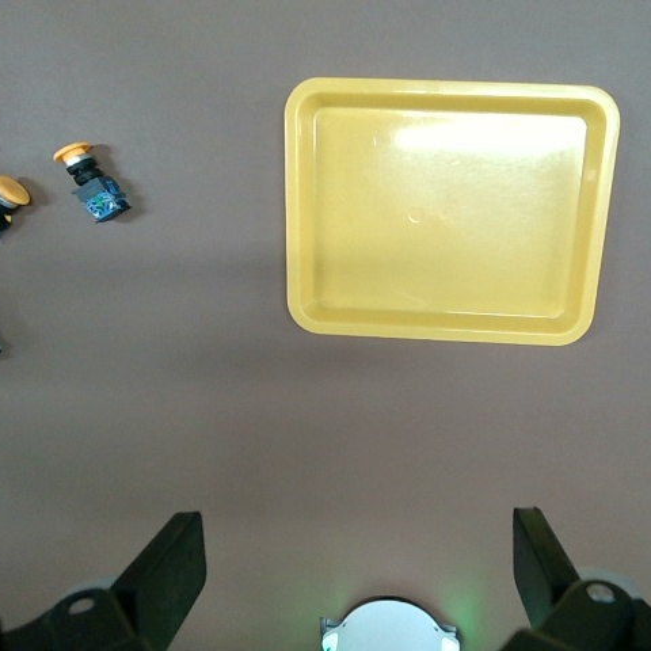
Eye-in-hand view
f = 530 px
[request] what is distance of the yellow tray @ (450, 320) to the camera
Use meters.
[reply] 0.585 m.
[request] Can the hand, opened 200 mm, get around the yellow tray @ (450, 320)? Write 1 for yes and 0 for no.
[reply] 0
